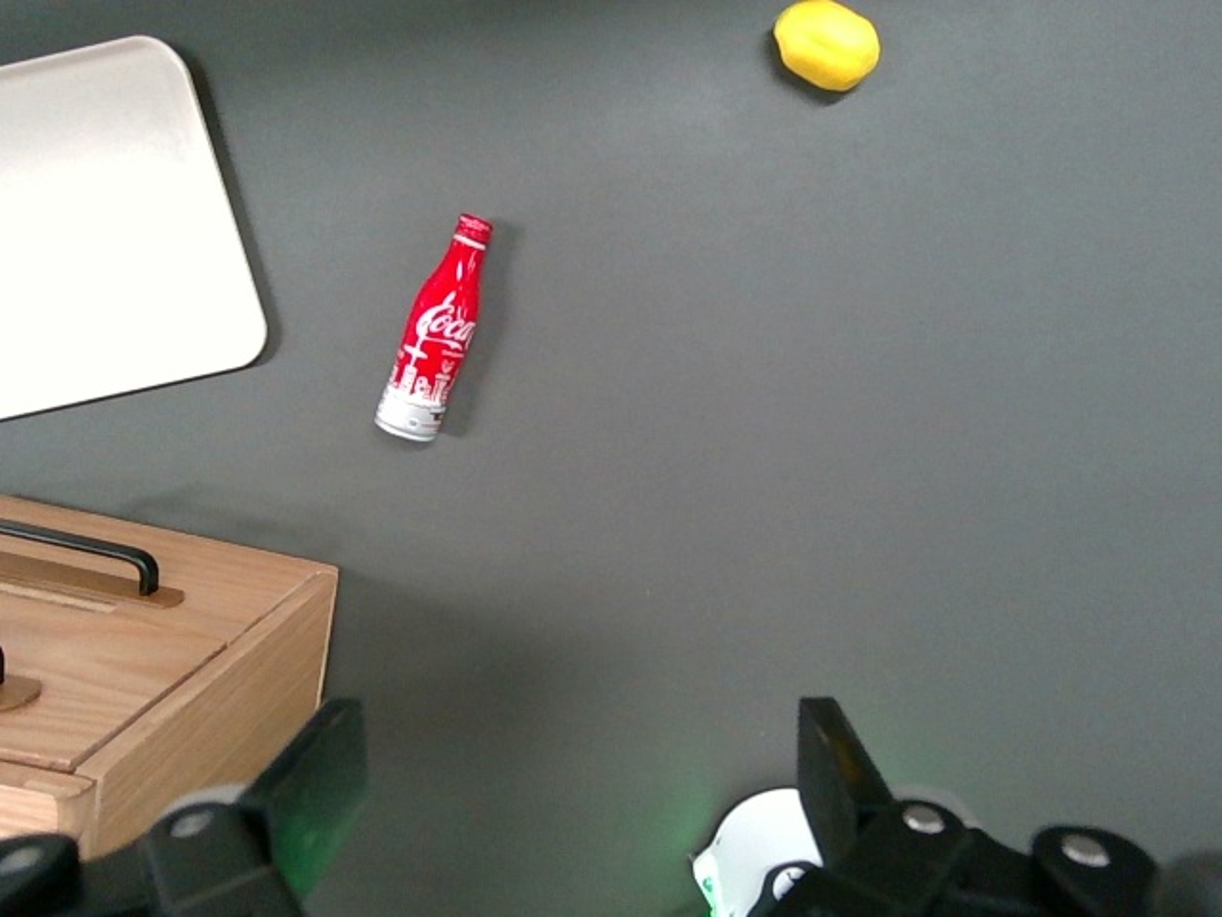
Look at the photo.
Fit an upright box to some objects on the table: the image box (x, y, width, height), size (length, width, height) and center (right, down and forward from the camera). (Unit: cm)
1. red coca-cola bottle: [374, 214, 119, 227]; [18.4, 5.2, 5.3]; [-13.8, -10.8, 61.4] cm

